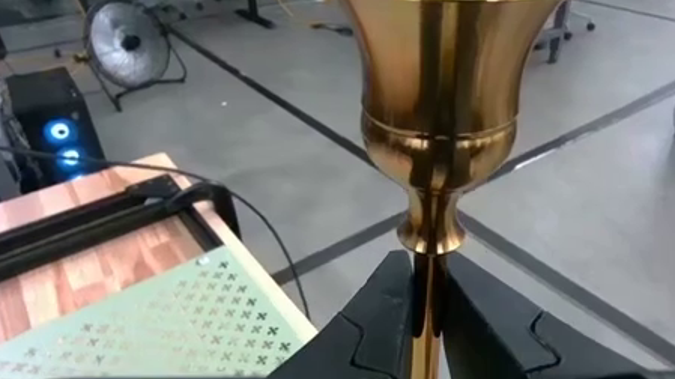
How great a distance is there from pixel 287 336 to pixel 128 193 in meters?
0.460

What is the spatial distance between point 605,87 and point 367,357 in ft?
11.082

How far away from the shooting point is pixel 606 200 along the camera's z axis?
198.2 centimetres

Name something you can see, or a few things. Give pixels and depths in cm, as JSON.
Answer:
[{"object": "thin stem", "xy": [426, 260], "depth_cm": 9.7}, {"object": "tall gold candle stick holder", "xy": [447, 17], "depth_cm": 7.1}]

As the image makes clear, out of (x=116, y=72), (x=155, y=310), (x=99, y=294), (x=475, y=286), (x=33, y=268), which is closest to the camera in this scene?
(x=475, y=286)

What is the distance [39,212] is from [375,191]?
1.589 metres

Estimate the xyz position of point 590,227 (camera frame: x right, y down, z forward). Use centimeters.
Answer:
(100.3, 15.2, 184.3)

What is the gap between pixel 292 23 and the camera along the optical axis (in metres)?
4.535

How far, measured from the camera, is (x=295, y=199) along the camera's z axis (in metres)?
2.172

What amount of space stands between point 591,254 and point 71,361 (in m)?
1.791

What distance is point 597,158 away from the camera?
2256 millimetres

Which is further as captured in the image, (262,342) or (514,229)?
(514,229)

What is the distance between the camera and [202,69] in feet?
11.847

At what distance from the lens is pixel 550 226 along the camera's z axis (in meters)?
1.873

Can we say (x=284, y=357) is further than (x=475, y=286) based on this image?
Yes

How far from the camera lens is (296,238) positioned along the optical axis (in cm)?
193.2

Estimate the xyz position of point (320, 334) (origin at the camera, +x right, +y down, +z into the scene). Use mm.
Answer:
(-2, 20, 68)

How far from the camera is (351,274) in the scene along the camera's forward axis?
5.711 ft
